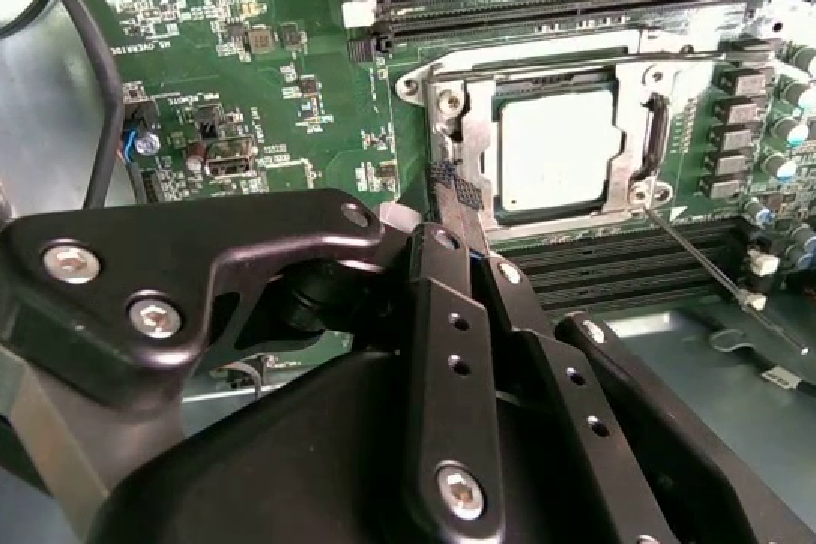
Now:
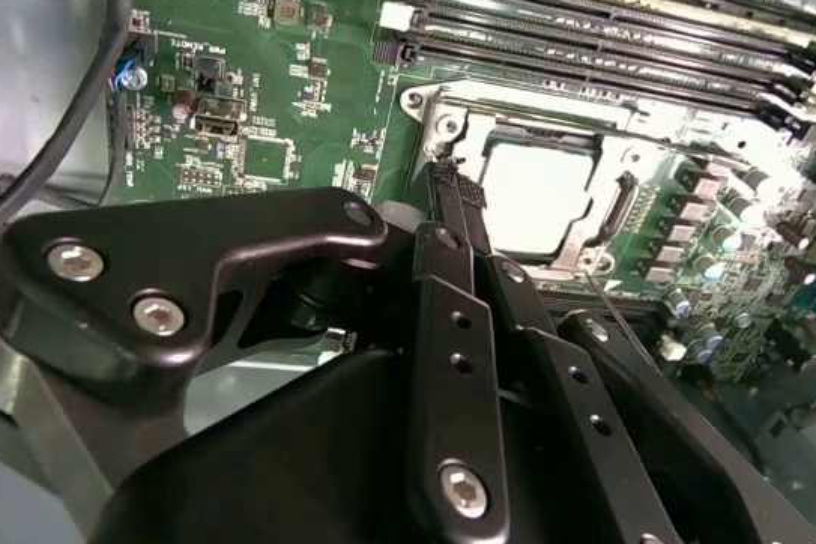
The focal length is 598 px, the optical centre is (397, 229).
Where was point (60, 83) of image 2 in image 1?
hidden
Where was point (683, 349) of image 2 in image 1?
[775, 260]
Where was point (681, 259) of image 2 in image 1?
[747, 166]
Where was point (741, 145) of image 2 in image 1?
[777, 27]
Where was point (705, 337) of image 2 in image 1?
[801, 241]
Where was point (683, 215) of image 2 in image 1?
[731, 121]
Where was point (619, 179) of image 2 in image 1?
[648, 103]
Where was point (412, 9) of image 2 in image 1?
[373, 1]
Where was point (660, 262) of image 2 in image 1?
[722, 176]
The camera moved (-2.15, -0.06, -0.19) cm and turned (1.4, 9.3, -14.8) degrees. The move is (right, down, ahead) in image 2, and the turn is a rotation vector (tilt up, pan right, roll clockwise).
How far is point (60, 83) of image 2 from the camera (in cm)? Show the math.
Match in image 1: hidden, so can't triangulate
Depth by eye: about 19.5 cm
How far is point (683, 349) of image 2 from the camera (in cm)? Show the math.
Match in image 1: (775, 260)
Lens distortion: small
With the camera's turn undone = (775, 260) rotated by (-1.4, -9.3, 14.8) degrees = (633, 348)
Parallax in x = 633 - 683 = -50 px
Pixels from centre = 633 - 397 = 236 px
Depth = (focal length * move right - pixels from centre * move ahead) / parallax = (598 * (-2.15) - 236 * (-0.19)) / (-50) = (-1285.7 - (-44.84)) / (-50) = -1240.86 / (-50) = 24.8 cm
